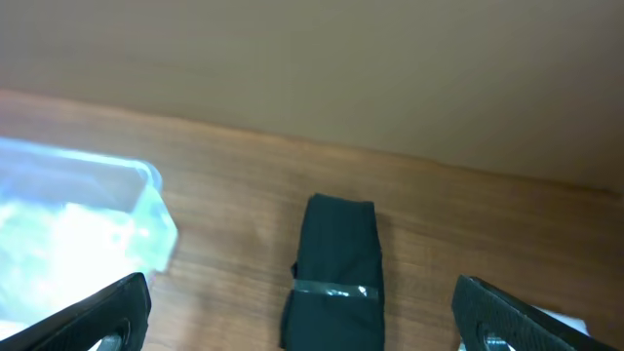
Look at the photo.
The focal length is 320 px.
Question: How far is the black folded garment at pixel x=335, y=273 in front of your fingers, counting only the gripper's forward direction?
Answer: It's 219 mm.

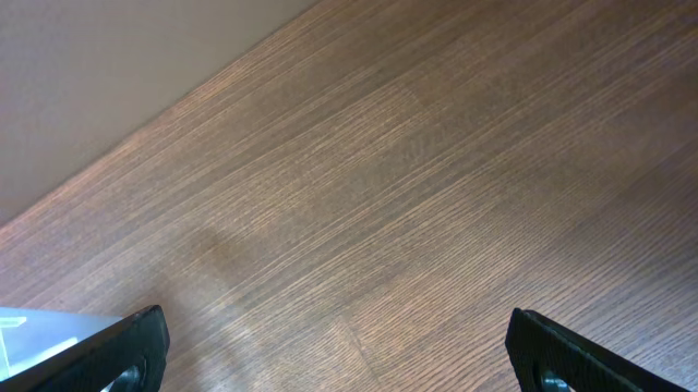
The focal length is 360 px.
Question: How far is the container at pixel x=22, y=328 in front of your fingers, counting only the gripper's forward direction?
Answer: It's 177 mm.

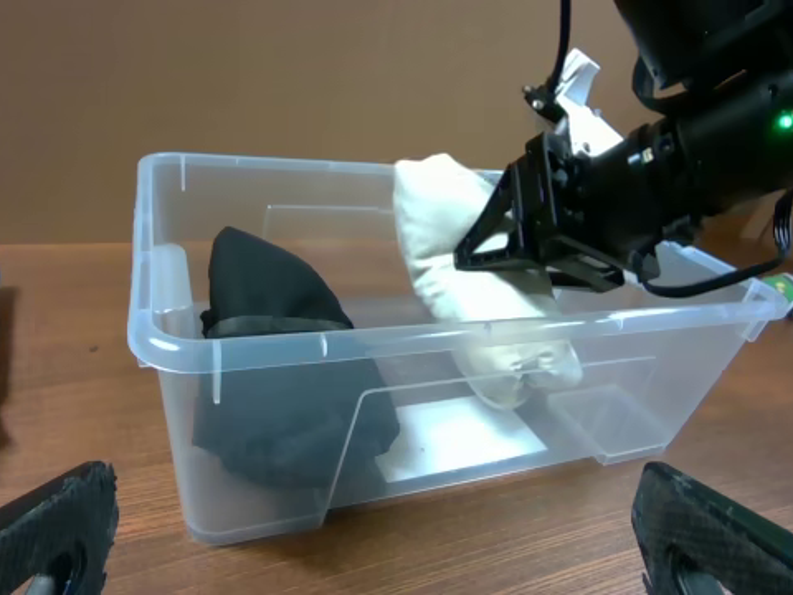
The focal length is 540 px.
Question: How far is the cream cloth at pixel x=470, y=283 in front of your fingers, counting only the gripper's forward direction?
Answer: It's 246 mm.

